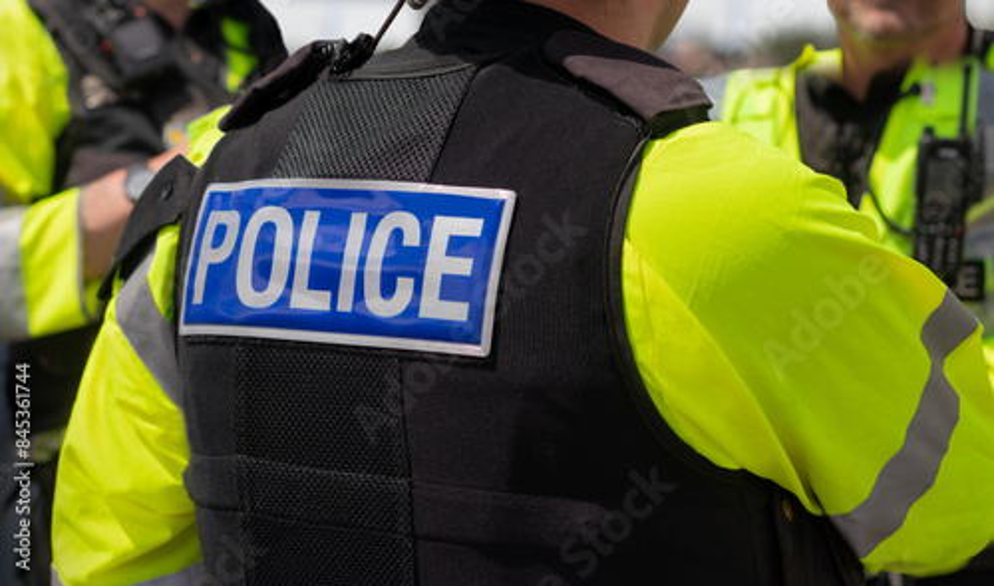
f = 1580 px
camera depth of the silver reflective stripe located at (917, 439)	117.2 centimeters
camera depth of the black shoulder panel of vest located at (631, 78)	119.2 centimeters
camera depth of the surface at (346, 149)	124.5 centimeters
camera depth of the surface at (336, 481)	123.6 centimeters
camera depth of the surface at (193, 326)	129.9 centimeters
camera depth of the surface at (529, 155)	118.4 centimeters
